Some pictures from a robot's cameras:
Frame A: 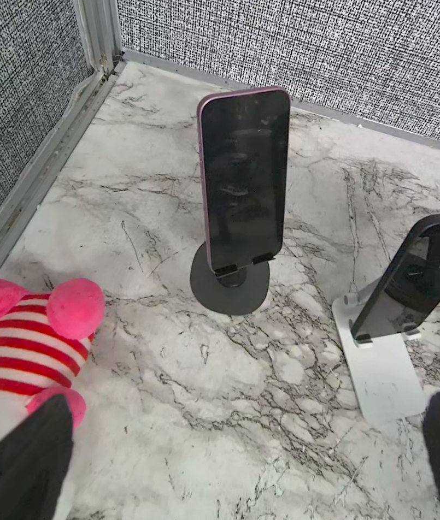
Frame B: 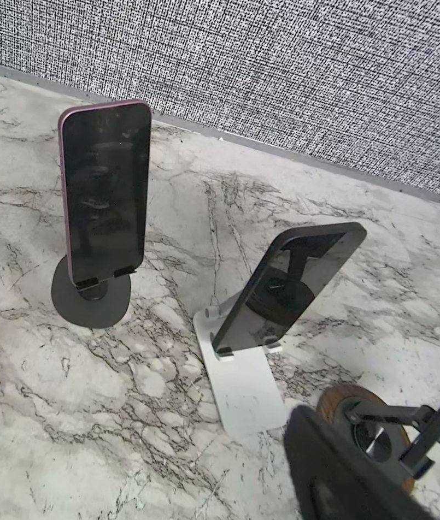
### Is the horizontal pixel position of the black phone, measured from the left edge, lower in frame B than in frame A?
yes

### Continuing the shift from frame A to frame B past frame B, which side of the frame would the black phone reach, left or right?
left

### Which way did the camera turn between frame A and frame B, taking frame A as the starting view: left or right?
right

